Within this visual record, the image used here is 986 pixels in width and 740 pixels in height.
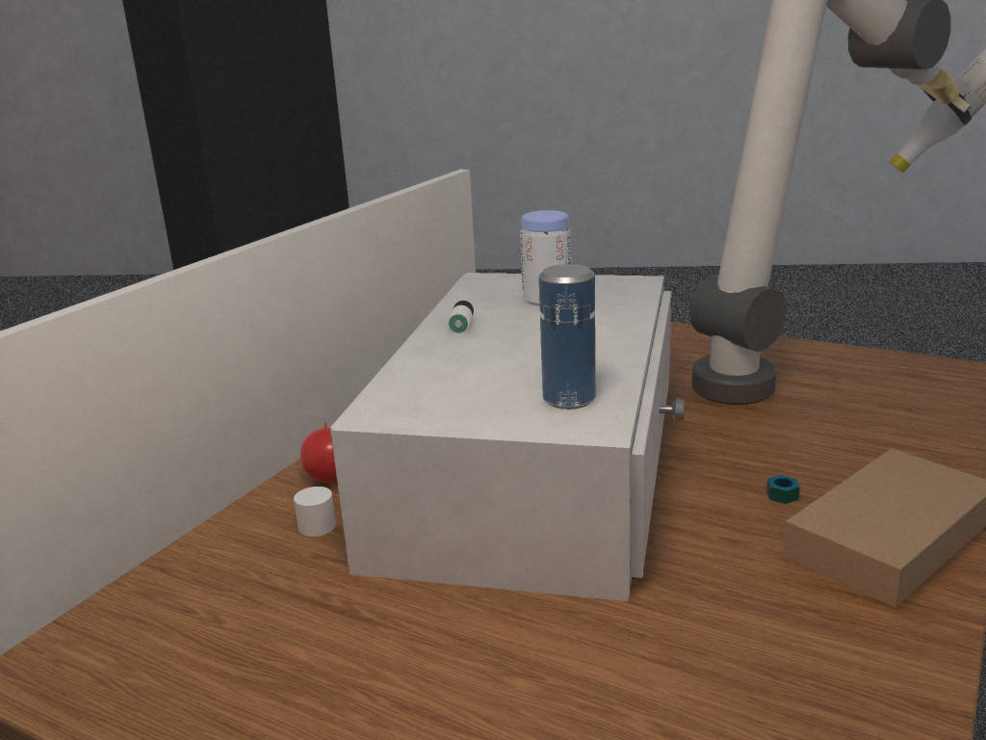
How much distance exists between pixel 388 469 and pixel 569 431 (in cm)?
17.9

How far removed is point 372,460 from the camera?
88.5 centimetres

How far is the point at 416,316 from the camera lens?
161.6 centimetres

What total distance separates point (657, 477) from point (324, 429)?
40.5cm

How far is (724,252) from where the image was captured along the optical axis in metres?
1.255

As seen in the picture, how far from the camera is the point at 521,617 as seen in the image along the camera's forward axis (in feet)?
2.846

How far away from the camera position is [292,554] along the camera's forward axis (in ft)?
3.231

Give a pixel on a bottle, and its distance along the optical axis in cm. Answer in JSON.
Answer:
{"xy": [944, 116], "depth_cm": 143.2}

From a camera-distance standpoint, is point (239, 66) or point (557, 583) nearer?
point (557, 583)

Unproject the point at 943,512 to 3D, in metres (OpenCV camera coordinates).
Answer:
(0.450, 0.142, 0.919)

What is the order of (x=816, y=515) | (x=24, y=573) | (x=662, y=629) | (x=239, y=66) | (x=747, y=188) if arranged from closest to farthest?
(x=662, y=629) → (x=816, y=515) → (x=24, y=573) → (x=747, y=188) → (x=239, y=66)

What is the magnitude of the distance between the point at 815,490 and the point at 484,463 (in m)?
0.425

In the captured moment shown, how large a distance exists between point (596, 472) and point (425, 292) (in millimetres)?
854

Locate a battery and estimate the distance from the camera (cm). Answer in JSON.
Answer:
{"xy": [460, 317], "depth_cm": 110.5}

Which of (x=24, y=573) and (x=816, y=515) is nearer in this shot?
(x=816, y=515)

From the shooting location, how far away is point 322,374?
4.634ft

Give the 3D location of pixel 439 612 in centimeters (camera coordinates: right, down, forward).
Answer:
(-5.1, 23.2, 88.0)

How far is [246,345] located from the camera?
4.134ft

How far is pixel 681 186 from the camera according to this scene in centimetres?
394.4
